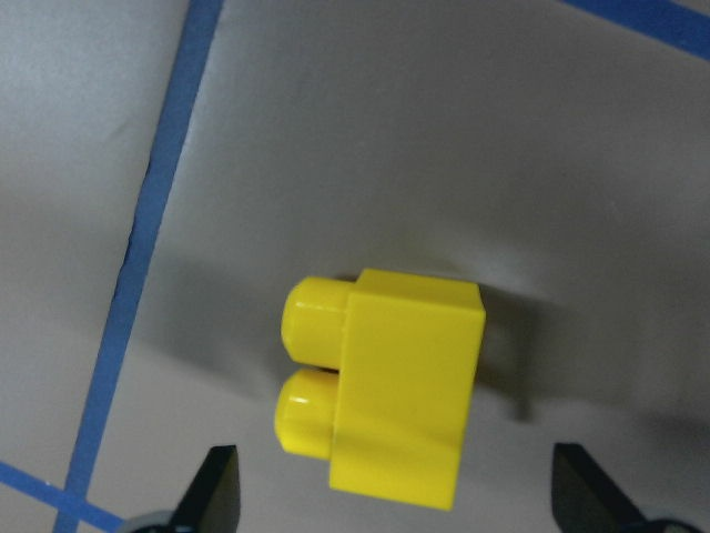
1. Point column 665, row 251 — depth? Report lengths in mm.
Its depth is about 157mm.
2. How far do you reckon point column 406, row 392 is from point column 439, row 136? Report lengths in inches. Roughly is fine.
Roughly 3in.
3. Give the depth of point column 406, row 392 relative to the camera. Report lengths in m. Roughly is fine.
Estimated at 0.15m.
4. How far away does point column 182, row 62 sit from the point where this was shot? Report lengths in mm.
165mm, roughly.
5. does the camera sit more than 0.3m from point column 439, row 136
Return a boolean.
False
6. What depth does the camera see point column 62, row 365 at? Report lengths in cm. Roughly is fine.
I'd estimate 20cm.
